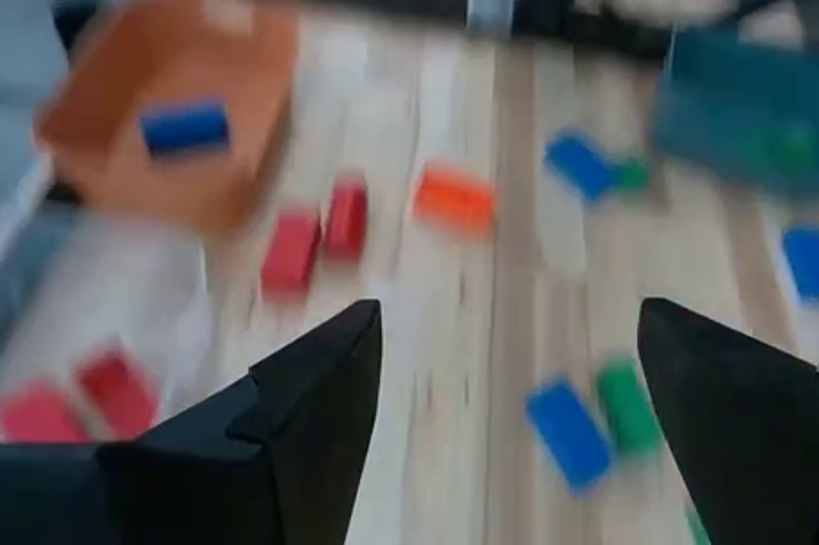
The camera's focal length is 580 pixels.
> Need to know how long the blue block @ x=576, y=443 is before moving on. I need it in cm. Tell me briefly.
6.5 centimeters or so.
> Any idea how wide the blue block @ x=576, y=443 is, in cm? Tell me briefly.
Maybe 3.4 centimeters.
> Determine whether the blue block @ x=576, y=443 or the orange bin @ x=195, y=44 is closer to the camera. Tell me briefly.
Closer: the blue block
